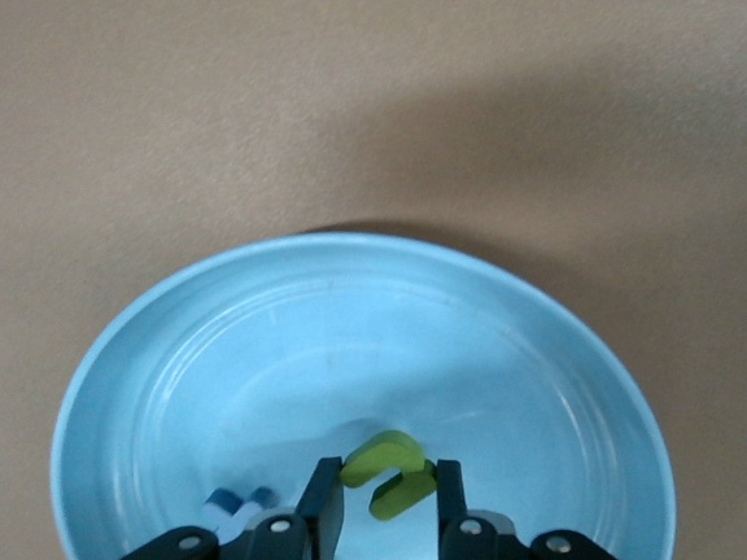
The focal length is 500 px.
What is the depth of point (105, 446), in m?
0.168
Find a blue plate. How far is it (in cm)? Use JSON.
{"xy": [289, 349], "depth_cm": 16.6}
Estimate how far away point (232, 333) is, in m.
0.162
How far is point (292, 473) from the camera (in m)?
0.181
